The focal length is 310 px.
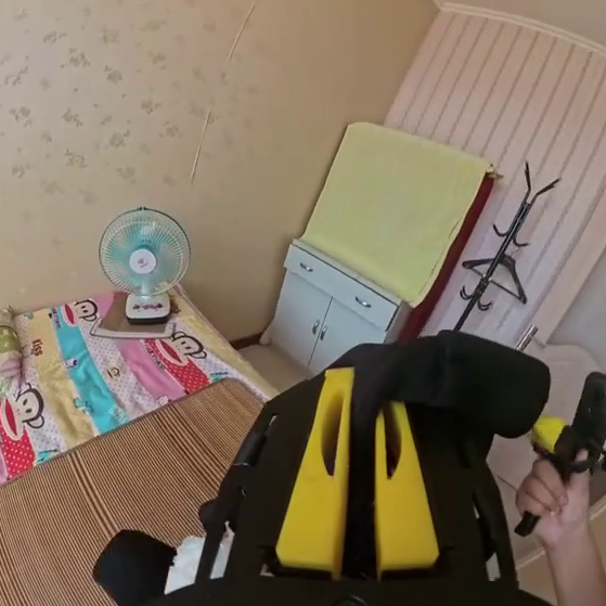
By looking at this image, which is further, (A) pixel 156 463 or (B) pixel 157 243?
(B) pixel 157 243

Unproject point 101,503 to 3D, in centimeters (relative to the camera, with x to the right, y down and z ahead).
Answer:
(-54.3, 45.5, 58.2)

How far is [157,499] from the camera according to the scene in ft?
2.11

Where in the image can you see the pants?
[467, 379]

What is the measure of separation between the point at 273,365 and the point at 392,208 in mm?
1406

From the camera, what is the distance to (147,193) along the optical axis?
1.41 m

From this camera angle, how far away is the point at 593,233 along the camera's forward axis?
1412 millimetres

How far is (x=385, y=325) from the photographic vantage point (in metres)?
1.85

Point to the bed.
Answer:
[55, 516]

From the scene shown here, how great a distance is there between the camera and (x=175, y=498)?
661mm

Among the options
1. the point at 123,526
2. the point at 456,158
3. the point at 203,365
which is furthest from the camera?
the point at 456,158

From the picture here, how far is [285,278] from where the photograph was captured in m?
2.37

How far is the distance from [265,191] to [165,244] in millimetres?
900

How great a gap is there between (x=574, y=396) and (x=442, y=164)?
6.061ft

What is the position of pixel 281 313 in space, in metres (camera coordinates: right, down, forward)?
(-0.169, 0.080, 2.411)

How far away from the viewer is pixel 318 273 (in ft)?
7.09

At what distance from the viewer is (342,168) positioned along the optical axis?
2.12m

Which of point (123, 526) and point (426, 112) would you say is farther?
point (426, 112)

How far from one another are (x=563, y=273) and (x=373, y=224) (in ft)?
4.33
